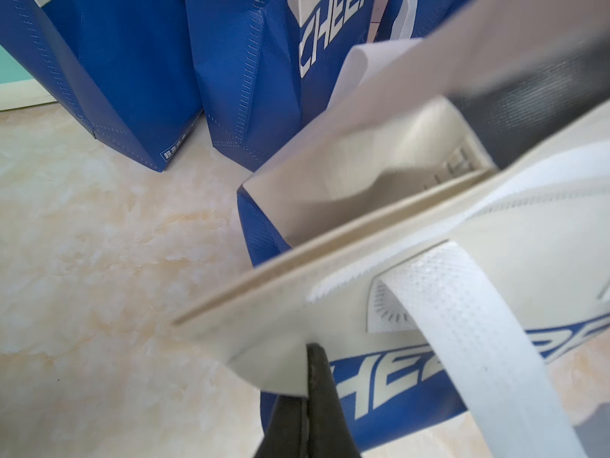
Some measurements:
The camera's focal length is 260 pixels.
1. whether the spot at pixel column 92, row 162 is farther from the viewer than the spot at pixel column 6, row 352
Yes.
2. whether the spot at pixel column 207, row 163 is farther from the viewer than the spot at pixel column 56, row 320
Yes.
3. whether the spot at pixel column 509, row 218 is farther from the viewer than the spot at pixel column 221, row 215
No.
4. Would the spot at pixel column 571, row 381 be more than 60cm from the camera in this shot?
No.
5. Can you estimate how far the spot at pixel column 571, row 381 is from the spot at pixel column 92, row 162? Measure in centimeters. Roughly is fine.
About 57cm.
